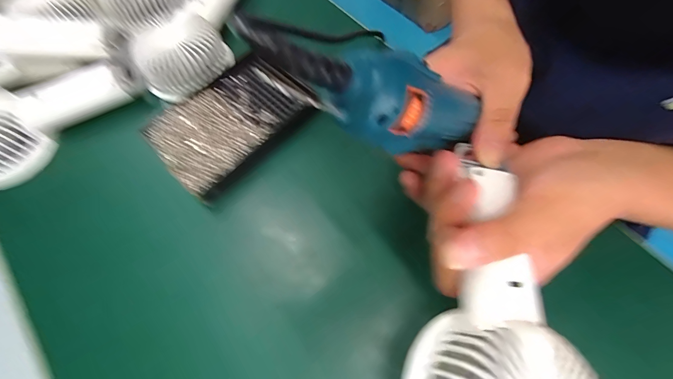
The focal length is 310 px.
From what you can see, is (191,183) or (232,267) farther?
(232,267)

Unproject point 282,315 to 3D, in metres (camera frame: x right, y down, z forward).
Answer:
(-0.092, 0.216, 0.537)

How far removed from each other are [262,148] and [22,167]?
0.223m

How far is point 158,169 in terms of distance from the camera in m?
0.478

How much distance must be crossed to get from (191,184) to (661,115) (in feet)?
1.083

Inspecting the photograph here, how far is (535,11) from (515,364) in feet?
0.822

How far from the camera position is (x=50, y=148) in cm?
29.9

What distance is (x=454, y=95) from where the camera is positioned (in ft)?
0.664

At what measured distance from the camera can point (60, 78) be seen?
294 mm

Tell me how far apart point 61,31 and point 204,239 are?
1.094 feet

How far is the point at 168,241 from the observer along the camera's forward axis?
0.497 m

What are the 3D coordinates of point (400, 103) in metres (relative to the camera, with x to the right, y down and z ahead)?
(0.027, -0.036, 0.130)

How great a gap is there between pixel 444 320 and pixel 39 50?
1.337 feet

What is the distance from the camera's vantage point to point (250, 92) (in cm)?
30.0

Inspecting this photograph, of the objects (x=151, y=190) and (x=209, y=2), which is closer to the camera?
(x=209, y=2)

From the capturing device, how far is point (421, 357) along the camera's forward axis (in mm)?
161

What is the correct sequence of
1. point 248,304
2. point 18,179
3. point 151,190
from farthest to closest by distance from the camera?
point 248,304, point 151,190, point 18,179

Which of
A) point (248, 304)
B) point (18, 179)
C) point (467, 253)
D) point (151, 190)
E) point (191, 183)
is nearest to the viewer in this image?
point (467, 253)

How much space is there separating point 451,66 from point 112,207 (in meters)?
0.468

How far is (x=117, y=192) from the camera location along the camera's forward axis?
1.452 ft

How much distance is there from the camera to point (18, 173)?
287mm

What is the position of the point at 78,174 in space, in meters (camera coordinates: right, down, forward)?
(-0.328, -0.019, 0.400)

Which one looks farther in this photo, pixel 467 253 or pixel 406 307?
pixel 406 307
